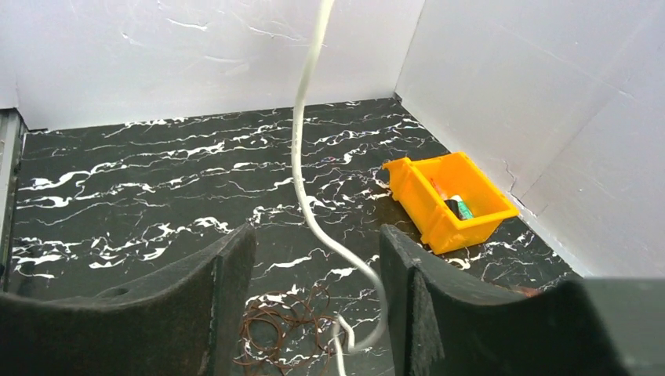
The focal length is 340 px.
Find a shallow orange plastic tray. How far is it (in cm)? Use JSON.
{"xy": [451, 234], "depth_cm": 45.7}
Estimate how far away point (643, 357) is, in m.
0.029
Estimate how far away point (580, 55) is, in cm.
50.1
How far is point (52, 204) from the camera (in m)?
0.425
